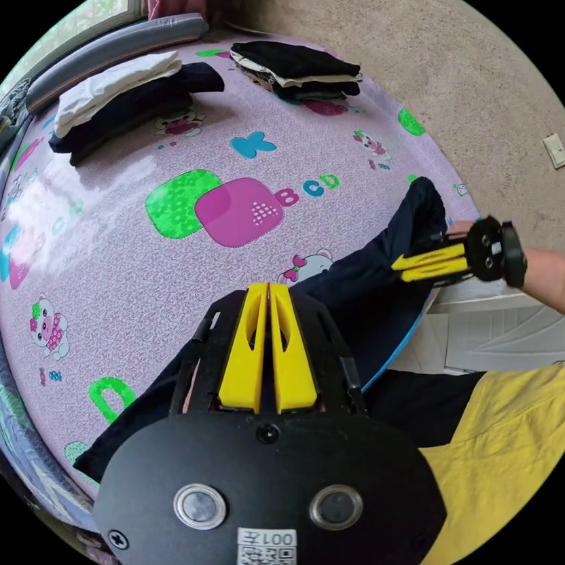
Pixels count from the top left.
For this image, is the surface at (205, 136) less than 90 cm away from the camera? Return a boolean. true
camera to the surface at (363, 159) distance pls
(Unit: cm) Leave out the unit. 50.6
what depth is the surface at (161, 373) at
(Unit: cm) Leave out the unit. 26.8
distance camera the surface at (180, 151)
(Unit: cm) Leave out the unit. 34.8
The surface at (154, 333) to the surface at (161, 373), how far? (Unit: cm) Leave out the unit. 7.1
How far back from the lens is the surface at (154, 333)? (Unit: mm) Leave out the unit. 280
